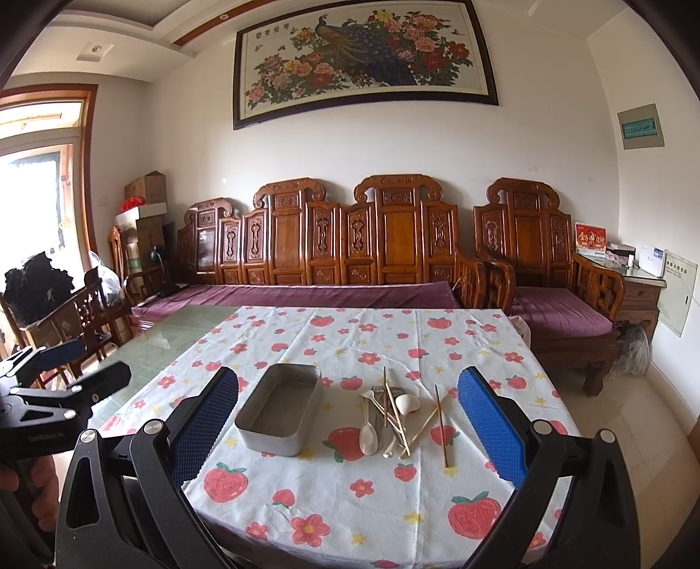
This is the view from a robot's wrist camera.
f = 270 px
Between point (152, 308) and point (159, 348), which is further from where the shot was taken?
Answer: Point (152, 308) is further away.
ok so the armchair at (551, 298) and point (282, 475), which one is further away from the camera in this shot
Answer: The armchair at (551, 298) is further.
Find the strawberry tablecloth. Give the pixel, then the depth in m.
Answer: (372, 495), 0.314 m
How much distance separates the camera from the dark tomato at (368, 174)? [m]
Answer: This photo doesn't show any dark tomato.
